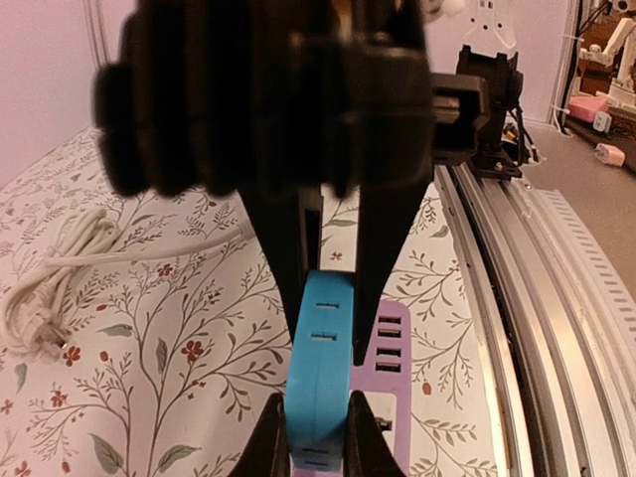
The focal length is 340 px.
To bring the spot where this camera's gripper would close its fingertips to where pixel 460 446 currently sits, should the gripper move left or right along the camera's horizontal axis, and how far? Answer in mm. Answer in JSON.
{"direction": "right", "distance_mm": 77}

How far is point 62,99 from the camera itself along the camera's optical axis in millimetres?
551

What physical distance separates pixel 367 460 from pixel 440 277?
0.677 ft

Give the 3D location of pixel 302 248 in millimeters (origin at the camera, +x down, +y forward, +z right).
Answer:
(5, 112, -4)

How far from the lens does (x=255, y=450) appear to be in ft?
0.209

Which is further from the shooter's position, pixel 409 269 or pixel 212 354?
pixel 409 269

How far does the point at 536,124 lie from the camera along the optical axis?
1.876 ft

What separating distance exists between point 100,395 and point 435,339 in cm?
21.9

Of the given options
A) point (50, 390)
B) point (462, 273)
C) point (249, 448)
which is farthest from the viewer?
point (462, 273)

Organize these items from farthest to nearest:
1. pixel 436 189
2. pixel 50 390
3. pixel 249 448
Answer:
pixel 436 189, pixel 50 390, pixel 249 448

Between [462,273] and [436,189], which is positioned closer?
[462,273]

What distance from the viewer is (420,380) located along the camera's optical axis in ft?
0.592

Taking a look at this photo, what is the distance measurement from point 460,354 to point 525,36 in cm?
64.3

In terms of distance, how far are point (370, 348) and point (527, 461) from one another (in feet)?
0.412

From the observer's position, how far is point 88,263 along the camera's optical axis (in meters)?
0.267

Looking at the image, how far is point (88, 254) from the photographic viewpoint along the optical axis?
0.264m

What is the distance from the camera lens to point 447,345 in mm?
199

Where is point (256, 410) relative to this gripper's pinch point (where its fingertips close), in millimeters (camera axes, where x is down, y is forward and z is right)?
(46, 76, -33)

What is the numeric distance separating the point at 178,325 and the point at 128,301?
0.053 metres

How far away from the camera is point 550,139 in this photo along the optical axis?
0.505 metres

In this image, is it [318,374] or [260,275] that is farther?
[260,275]

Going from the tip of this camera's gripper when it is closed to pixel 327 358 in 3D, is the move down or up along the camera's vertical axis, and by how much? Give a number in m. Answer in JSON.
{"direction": "up", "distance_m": 0.019}

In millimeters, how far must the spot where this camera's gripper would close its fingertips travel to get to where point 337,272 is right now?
46

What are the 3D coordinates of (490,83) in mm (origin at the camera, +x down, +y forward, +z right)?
(-187, 357, 219)

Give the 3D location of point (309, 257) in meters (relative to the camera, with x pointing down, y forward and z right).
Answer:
(0.009, 0.124, -0.002)

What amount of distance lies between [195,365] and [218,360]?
15mm

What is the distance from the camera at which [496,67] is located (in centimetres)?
34.0
